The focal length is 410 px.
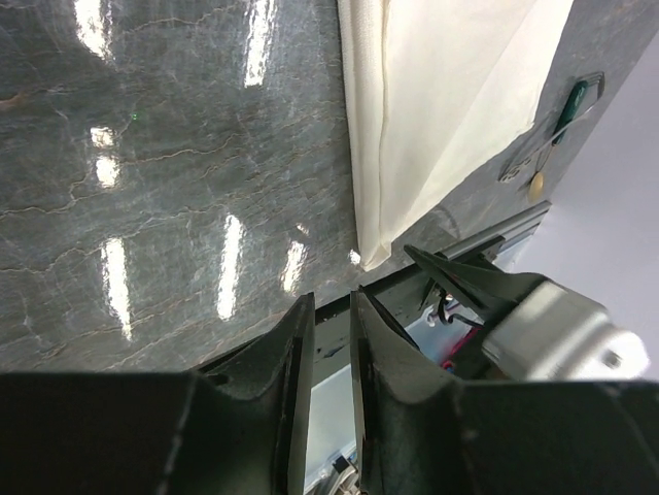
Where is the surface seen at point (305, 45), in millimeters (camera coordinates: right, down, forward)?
(-14, -92, 182)

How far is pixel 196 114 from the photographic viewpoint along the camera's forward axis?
6.54 inches

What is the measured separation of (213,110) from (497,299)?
170 mm

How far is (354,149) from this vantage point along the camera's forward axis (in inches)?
9.79

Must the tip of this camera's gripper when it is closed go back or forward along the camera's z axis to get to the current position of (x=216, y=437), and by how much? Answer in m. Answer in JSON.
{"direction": "back", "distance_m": 0.109}

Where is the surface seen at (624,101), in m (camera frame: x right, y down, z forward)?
(0.457, -0.233, 0.630)

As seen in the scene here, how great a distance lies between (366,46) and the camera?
20.0 cm

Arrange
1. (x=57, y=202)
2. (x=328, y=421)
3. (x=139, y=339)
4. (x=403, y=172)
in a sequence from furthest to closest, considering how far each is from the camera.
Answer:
1. (x=328, y=421)
2. (x=403, y=172)
3. (x=139, y=339)
4. (x=57, y=202)

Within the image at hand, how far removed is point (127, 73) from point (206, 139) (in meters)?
0.043

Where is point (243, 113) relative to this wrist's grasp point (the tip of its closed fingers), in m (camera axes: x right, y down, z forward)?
(-0.040, -0.079, 0.032)

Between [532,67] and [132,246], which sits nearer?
[132,246]

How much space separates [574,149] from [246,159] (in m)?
0.621

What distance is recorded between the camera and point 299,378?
0.080 metres

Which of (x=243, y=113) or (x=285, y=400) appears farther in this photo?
(x=243, y=113)

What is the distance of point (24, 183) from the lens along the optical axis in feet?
0.450

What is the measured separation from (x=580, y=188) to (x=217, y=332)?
70.9cm

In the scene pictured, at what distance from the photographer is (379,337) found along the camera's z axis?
0.328 ft

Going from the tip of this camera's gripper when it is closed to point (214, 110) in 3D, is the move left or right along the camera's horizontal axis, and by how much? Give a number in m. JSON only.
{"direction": "left", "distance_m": 0.050}

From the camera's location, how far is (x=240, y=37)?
159mm

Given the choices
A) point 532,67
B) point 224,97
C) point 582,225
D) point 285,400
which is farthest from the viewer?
point 582,225

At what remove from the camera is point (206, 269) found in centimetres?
22.5

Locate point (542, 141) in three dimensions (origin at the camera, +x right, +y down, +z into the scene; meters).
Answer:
(0.260, -0.135, 0.503)

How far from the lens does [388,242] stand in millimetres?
354

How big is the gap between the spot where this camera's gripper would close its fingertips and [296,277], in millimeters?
149

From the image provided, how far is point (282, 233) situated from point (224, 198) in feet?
0.186

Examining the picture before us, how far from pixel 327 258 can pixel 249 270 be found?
0.245ft

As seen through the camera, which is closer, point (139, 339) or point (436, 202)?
point (139, 339)
